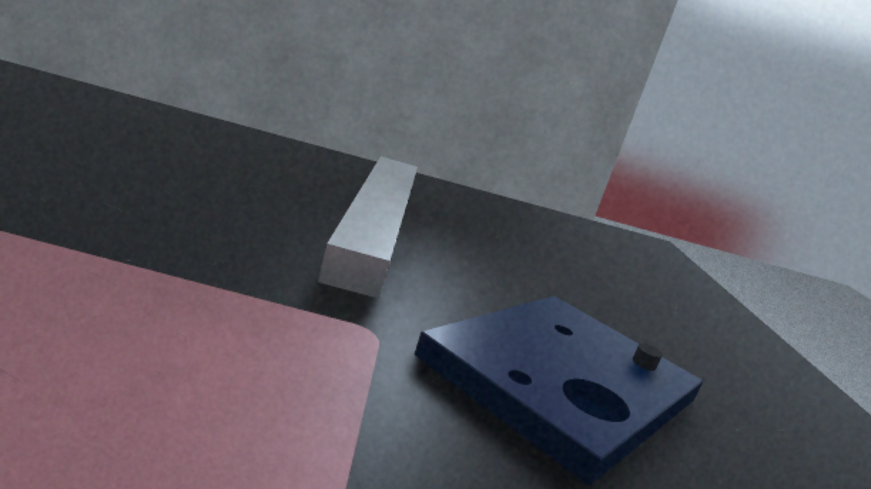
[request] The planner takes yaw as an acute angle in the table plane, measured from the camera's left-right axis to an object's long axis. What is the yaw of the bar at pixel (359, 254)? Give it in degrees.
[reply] 88°.
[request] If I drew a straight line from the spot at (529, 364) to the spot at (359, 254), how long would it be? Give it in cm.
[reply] 8.6 centimeters.
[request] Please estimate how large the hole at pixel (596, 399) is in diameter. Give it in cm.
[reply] 2.5 centimeters.
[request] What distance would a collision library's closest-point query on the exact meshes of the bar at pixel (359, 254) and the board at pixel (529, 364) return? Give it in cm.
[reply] 4.0 centimeters.
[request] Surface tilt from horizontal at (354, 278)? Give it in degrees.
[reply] 90°.
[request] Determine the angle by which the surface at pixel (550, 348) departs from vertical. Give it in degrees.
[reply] 90°.
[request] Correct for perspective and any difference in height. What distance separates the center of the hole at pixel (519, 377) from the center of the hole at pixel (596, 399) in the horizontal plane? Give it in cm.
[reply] 2.8 centimeters.
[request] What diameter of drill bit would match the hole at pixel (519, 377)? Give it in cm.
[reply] 0.9 centimeters.
